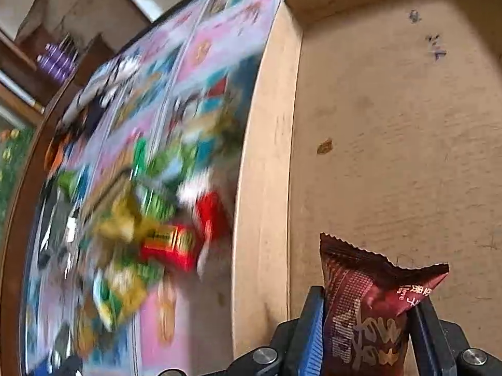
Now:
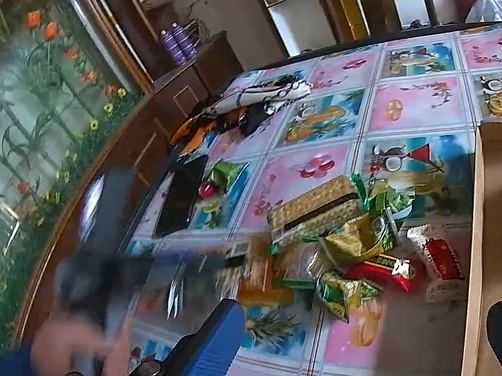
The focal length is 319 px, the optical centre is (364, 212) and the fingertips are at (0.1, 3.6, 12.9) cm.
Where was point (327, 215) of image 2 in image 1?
[107, 200]
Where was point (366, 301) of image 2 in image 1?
[156, 288]
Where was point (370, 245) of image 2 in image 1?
[139, 222]
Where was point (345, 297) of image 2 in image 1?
[113, 295]
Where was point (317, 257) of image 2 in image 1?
[102, 251]
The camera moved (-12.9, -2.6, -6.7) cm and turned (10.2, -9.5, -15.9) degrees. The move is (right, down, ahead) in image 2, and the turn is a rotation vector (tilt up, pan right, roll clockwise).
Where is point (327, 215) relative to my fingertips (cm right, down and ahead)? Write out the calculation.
In image 1: (107, 200)
Lens distortion: too large to triangulate
Depth ~ 29.1 cm
Right of the camera = (x - centre x) * depth / focal length = (327 - 364) * 29.1 / 319 = -3.4 cm
Down from the camera = (y - centre y) * depth / focal length = (215 - 212) * 29.1 / 319 = 0.3 cm
Offset = (right, down, depth) - fingertips = (-3.4, 0.3, 29.1) - (0.1, 3.6, 12.9) = (-3.5, -3.3, 16.2) cm
Between the fingers? no
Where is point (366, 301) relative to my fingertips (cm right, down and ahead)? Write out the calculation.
In image 1: (156, 288)
Lens distortion: too large to triangulate
Depth ~ 27.1 cm
Right of the camera ~ 0.1 cm
Down from the camera ~ 7.8 cm
Offset = (right, down, depth) - fingertips = (0.1, 7.8, 27.1) - (0.1, 3.6, 12.9) = (0.0, 4.2, 14.2) cm
Between the fingers? no
